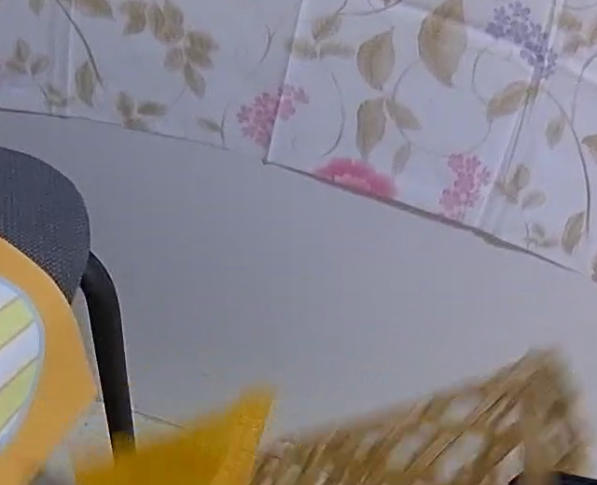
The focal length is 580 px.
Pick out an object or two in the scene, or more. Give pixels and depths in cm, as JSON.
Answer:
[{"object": "yellow wrapper", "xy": [172, 478], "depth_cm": 12.8}]

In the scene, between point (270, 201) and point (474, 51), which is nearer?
point (474, 51)

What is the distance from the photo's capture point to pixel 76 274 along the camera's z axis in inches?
10.63

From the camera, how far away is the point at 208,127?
0.549 metres

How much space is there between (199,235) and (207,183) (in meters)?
0.063

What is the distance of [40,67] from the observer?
535 mm

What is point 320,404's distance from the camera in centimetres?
69.5

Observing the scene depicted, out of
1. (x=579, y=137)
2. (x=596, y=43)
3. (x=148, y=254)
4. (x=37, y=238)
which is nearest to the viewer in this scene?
(x=37, y=238)

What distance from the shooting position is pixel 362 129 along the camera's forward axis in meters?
0.529

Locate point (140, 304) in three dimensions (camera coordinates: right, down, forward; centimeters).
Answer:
(-18.7, 7.1, 66.3)

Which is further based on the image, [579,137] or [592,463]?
[592,463]

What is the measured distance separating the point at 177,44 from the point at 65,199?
0.262m

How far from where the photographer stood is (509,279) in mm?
573

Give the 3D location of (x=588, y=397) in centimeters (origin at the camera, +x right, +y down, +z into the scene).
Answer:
(35.9, 16.1, 62.2)

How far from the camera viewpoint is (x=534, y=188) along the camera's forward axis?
0.527 m

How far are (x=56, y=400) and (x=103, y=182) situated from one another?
0.396 m

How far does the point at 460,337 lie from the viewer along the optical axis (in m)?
0.614

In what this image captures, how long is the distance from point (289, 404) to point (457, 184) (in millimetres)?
349
